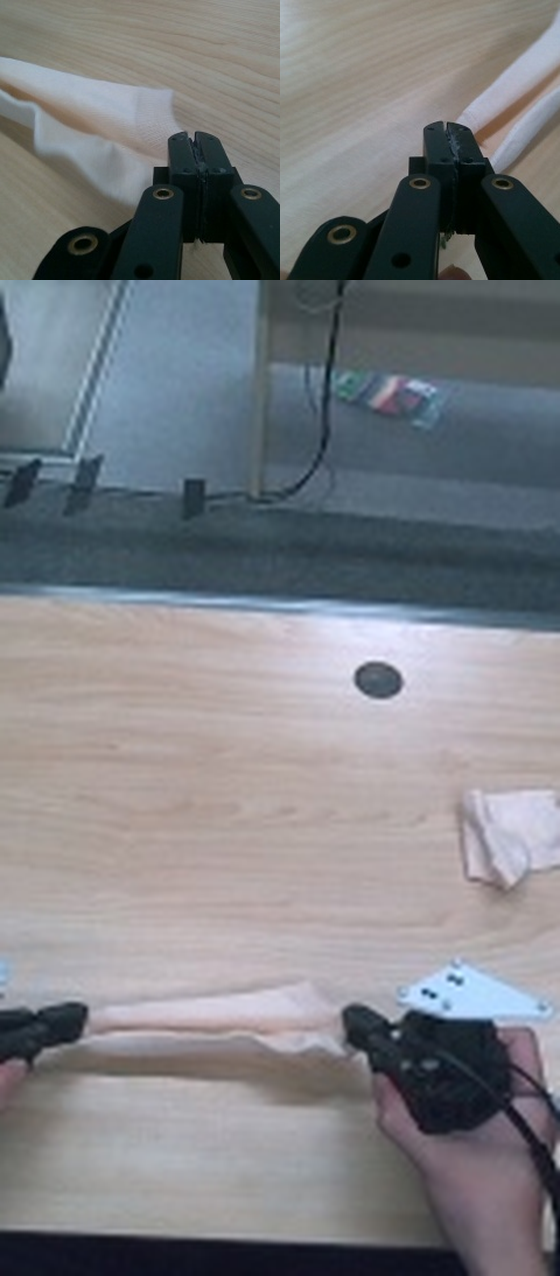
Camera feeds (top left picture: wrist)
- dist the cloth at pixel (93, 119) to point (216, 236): 12.2 cm
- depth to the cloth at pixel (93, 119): 17.7 cm
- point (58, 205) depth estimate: 16.2 cm
